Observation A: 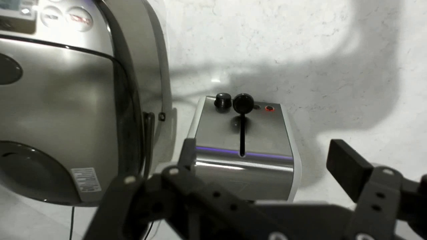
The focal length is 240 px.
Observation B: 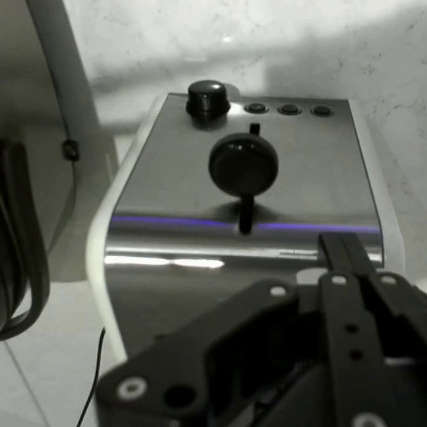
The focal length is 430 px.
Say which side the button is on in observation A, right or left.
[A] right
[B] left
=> B
